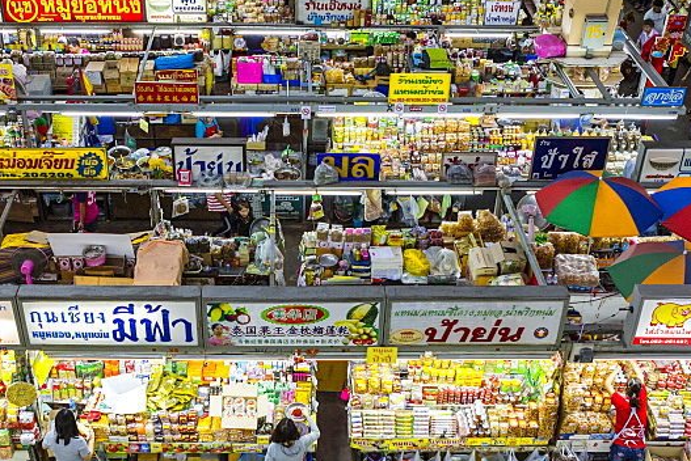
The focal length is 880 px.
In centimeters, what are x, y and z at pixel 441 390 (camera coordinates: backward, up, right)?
(-918, -166, 98)

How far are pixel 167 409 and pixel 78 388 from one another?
38.5 inches

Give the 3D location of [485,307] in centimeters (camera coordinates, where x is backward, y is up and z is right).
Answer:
(-751, -65, 117)

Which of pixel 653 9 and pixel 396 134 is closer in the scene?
pixel 396 134

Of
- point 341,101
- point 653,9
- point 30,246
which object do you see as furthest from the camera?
point 653,9

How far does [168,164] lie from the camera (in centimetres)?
1218

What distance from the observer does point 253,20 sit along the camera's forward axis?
16142 millimetres

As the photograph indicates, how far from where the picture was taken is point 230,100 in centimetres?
1247

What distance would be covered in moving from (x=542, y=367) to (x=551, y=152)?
10.9ft

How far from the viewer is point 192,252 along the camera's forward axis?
10.7 m

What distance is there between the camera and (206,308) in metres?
7.26

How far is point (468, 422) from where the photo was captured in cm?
896

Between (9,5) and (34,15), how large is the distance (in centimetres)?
43

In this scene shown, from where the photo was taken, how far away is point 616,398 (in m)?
9.24

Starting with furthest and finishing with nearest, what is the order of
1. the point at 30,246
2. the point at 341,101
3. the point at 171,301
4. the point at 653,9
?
the point at 653,9, the point at 341,101, the point at 30,246, the point at 171,301

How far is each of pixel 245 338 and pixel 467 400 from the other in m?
2.79

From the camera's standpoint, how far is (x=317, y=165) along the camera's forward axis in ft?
39.0

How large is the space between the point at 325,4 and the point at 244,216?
18.1 ft

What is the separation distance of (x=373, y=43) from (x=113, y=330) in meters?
9.67

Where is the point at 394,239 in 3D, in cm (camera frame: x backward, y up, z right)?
(-1087, -11, 58)

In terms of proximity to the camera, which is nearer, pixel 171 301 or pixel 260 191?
pixel 171 301

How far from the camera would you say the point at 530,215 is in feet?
34.5

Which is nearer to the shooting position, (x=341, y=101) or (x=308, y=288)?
(x=308, y=288)
